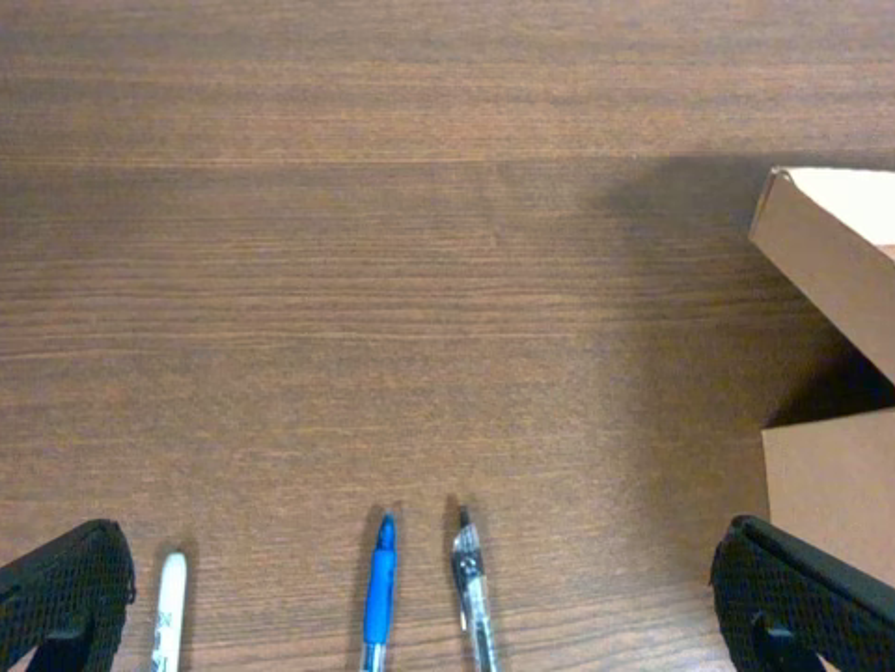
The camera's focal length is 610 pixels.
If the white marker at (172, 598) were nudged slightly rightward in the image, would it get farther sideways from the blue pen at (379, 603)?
no
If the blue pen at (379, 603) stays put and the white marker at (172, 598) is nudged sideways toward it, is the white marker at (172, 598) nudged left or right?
right
